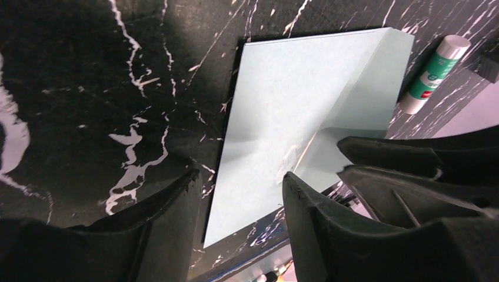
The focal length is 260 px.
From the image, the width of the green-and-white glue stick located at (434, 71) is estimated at 2 cm.
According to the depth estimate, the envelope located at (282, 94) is 14 cm from the camera.
